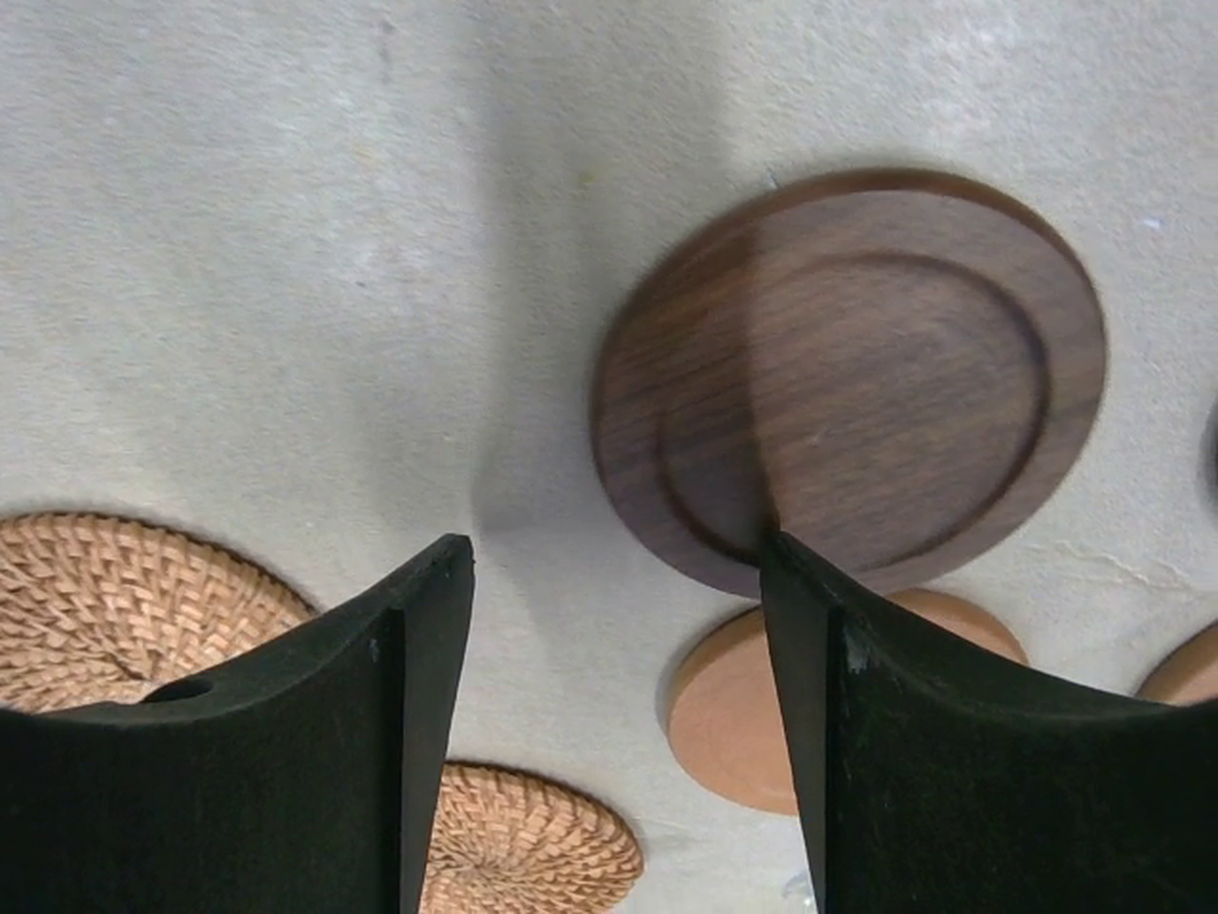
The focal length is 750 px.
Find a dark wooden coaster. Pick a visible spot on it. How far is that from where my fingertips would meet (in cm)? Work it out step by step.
Where the fingertips would meet: at (616, 546), depth: about 15.0 cm
Dark wooden coaster: at (861, 366), depth: about 12.8 cm
Forward = object depth - fingertip depth = 12.8 - 15.0 = -2.2 cm
Right of the fingertips: about 4.2 cm
Down from the fingertips: about -3.3 cm
Straight-line distance = sqrt(forward^2 + right^2 + down^2) = sqrt((-2.2)^2 + 4.2^2 + (-3.3)^2) = 5.8 cm
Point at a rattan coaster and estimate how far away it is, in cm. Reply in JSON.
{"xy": [117, 608], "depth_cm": 16.8}
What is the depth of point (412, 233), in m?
0.12
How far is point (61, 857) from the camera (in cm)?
4.5
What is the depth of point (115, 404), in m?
0.14
